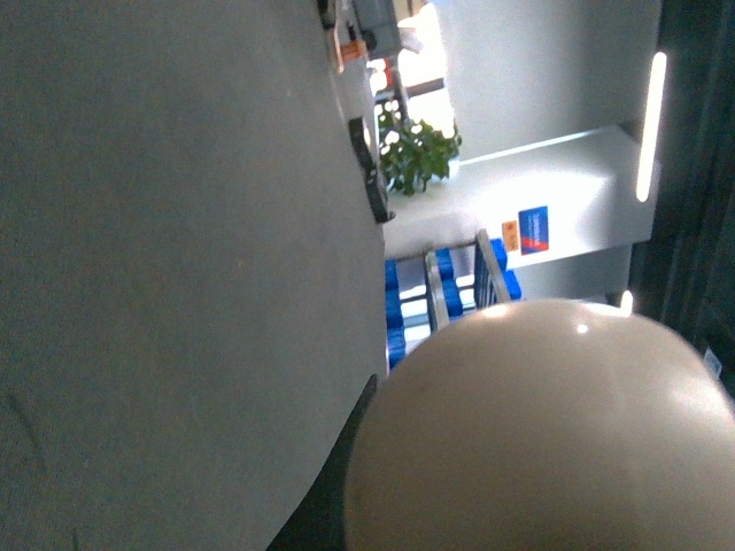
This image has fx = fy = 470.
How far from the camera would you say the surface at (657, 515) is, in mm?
64 mm
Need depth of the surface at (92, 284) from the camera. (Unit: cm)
23.7 cm
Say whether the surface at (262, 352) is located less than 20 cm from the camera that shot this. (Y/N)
N
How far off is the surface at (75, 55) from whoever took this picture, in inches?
10.4 in
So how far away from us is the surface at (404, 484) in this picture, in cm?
7.4 cm
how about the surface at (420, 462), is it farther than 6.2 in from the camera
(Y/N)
N
